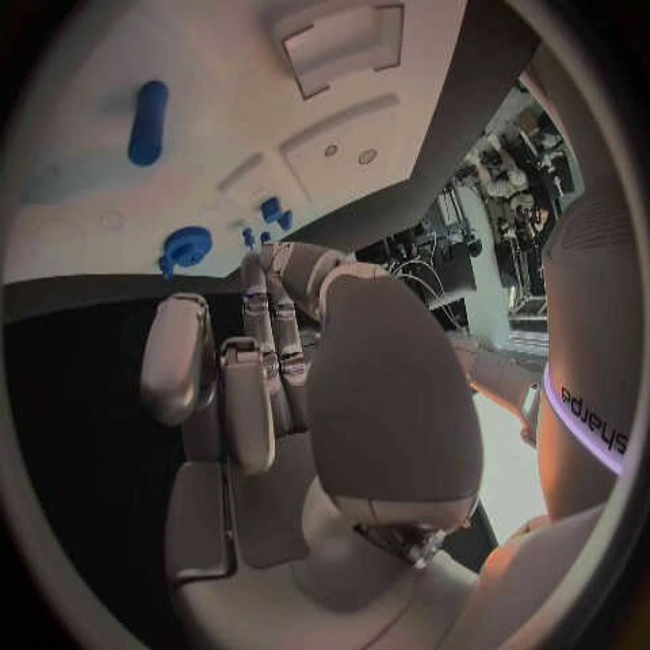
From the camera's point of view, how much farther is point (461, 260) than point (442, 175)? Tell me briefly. Point (461, 260) is 926 millimetres farther back.
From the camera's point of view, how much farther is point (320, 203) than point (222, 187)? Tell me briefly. Point (320, 203) is 105 millimetres farther back.
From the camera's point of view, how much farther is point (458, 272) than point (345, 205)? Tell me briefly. Point (458, 272) is 912 millimetres farther back.
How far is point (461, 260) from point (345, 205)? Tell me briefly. Around 1445 millimetres.
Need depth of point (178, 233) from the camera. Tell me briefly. Roughly 157 millimetres from the viewpoint.
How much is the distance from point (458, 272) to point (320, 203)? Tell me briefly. I'd say 1474 millimetres.
